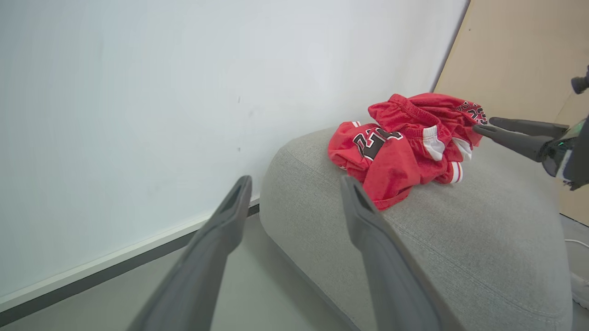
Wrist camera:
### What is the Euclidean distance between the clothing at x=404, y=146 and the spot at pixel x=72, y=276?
65.5 centimetres.

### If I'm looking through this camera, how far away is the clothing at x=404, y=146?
33.2 centimetres.

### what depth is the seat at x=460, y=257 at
28.9 centimetres.

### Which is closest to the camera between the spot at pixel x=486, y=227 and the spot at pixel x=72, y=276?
The spot at pixel x=486, y=227.

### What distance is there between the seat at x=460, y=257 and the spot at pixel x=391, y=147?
17.5 centimetres.

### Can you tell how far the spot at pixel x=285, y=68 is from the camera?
54.6 centimetres.

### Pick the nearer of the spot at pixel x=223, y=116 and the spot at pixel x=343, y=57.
The spot at pixel x=223, y=116.

